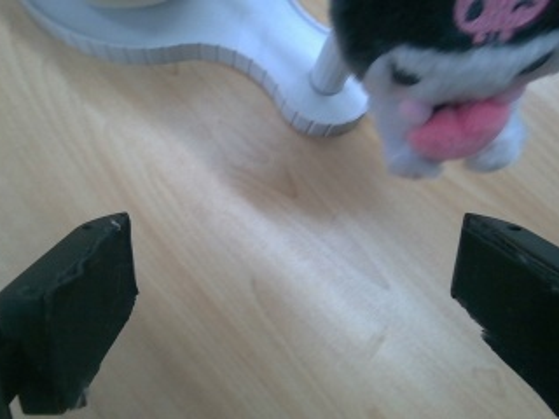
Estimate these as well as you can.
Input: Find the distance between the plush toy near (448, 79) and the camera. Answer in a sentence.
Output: That's 112 millimetres.
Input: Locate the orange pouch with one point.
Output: I can't tell, because I don't see any orange pouch.
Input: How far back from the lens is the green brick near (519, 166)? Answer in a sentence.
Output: I'd need a view that shows the green brick, and this one doesn't.
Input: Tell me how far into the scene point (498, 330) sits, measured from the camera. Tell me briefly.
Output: Roughly 84 millimetres.
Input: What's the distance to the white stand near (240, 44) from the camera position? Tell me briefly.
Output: About 218 millimetres.
